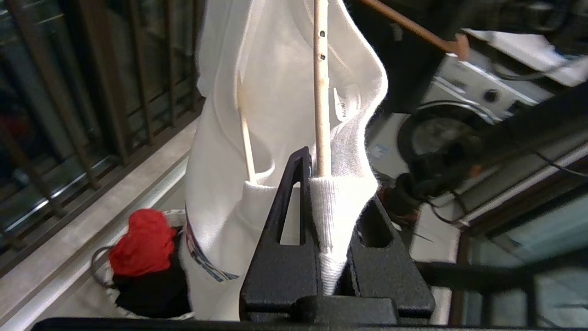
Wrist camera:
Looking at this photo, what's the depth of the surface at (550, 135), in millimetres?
424 millimetres
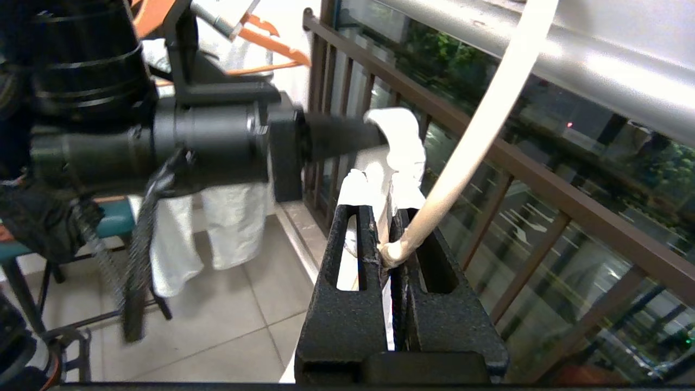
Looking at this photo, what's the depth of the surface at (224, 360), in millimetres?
1357 millimetres
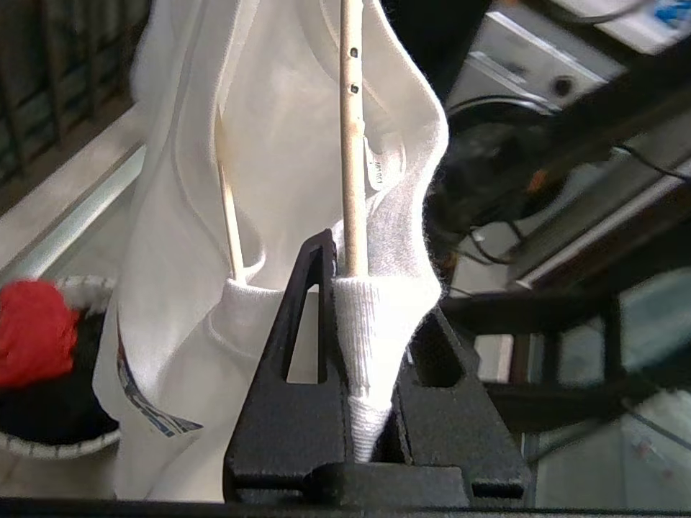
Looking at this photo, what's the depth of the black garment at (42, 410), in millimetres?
799 millimetres
